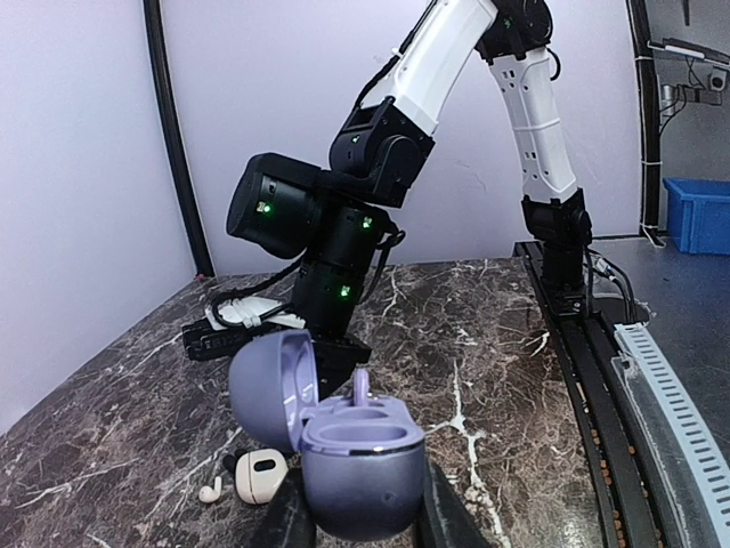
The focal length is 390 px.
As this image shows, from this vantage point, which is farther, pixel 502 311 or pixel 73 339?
pixel 73 339

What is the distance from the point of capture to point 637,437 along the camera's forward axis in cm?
25.6

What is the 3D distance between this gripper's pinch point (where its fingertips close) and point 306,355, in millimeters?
40

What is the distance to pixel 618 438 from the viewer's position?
264mm

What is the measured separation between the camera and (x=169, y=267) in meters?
0.829

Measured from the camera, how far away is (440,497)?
0.241ft

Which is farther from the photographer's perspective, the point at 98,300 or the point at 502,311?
the point at 98,300

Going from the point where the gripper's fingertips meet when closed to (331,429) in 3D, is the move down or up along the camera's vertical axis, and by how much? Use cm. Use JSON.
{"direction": "up", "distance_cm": 2.1}

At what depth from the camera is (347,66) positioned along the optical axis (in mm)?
687

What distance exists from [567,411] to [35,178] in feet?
2.648

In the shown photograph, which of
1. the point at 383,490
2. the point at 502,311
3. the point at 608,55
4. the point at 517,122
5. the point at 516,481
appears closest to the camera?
the point at 383,490

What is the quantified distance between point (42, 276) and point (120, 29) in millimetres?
559

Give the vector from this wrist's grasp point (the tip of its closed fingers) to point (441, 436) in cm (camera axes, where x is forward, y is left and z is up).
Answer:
(23.2, -7.5, -9.0)

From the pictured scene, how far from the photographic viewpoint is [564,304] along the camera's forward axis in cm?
47.3

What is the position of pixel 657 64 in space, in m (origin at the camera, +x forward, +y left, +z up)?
(0.514, -0.577, 0.403)

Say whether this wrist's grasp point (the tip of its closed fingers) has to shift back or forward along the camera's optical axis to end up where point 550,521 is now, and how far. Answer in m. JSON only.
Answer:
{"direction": "forward", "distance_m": 0.124}

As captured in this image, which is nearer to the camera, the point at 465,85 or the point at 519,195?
the point at 465,85

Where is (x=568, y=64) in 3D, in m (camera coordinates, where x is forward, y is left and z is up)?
(0.584, -0.399, 0.395)

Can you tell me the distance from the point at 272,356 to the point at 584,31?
2.618 ft

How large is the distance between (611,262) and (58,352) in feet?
3.136

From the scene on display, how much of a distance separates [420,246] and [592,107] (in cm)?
45.0

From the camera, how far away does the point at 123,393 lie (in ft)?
1.493

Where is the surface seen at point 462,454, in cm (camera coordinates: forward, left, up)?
(29.9, -9.0, -15.1)

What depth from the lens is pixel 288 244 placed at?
290 millimetres

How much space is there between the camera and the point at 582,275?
0.497 m

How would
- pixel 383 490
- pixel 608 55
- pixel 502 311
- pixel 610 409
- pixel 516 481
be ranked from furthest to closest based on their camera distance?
pixel 608 55, pixel 502 311, pixel 610 409, pixel 516 481, pixel 383 490

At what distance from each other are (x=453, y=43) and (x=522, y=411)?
346mm
